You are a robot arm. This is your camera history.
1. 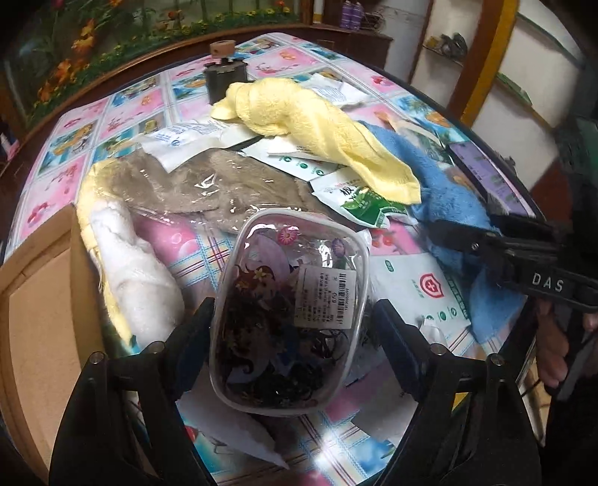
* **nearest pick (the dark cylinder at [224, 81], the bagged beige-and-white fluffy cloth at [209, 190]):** the bagged beige-and-white fluffy cloth
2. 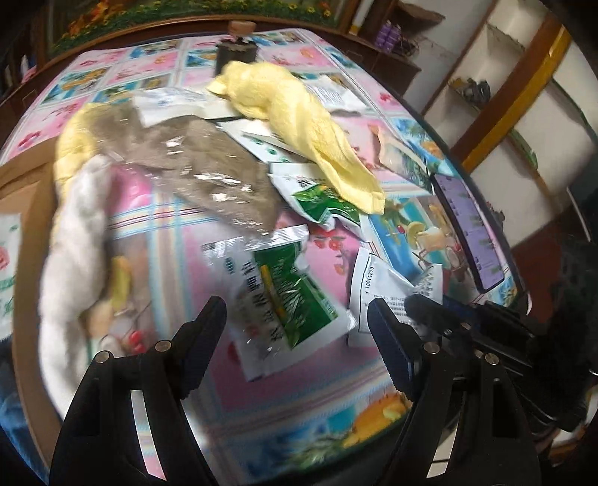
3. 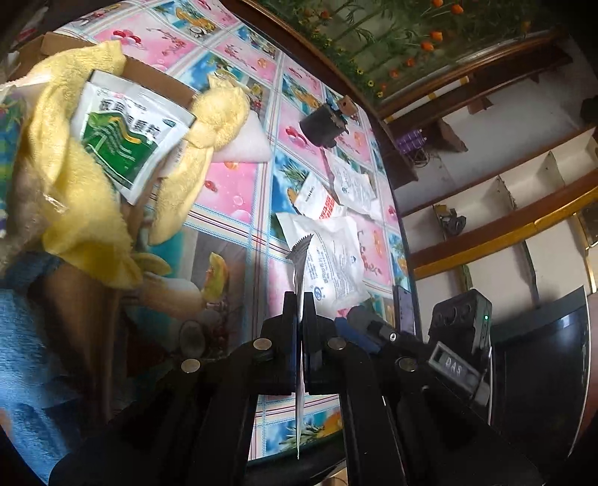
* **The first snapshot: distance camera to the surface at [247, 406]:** 8.3 cm
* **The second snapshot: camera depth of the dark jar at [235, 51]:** 20.9 cm
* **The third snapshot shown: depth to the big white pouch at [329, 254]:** 24.5 cm
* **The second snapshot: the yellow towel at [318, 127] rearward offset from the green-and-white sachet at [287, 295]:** 2.2 cm
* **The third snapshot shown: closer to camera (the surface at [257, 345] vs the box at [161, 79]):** the surface at [257, 345]
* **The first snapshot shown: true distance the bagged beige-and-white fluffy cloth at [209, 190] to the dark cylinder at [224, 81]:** 18.6 cm
